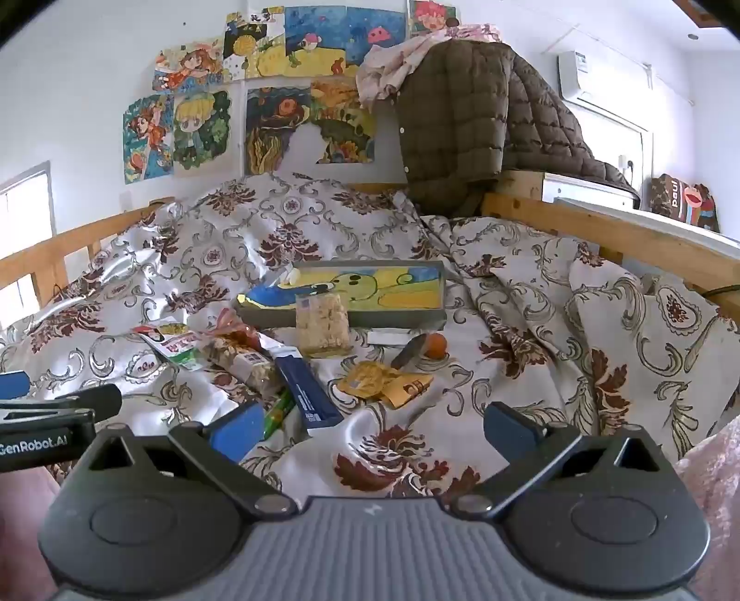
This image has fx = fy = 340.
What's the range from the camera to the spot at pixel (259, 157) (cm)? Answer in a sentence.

The z-distance from the camera to the spot at pixel (259, 157) is 120.1 centimeters.

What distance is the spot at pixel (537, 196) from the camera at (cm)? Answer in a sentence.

The z-distance from the camera to the spot at pixel (537, 196) is 71.9 centimeters.

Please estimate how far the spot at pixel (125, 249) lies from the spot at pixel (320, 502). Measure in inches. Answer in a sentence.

The direct distance between the spot at pixel (125, 249) and the spot at pixel (320, 502) works out to 38.0 inches.

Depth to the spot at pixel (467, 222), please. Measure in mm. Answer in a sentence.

The estimated depth of the spot at pixel (467, 222) from the camera is 834 millimeters.

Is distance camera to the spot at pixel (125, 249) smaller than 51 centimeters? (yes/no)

No.

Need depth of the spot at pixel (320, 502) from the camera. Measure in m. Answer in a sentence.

From the viewpoint of this photo, the spot at pixel (320, 502) is 0.056 meters away.

